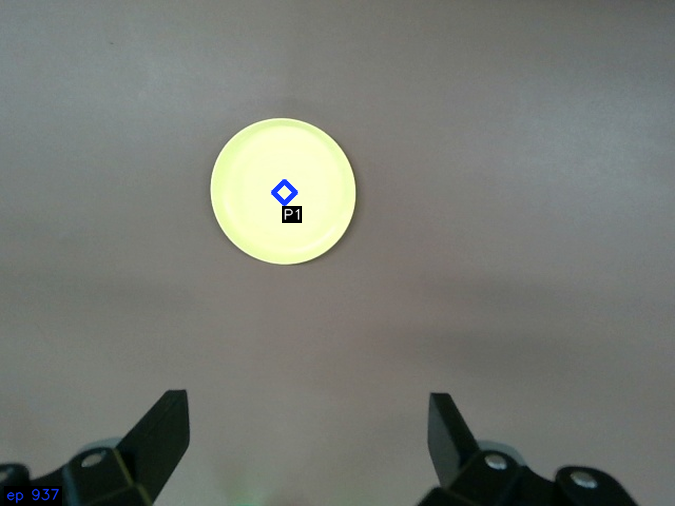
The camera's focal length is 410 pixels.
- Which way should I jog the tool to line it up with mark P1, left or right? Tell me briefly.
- Confirmed: left.
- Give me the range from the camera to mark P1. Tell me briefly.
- It's 21.1 in away.
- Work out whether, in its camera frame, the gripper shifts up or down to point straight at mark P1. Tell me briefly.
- The answer is up.
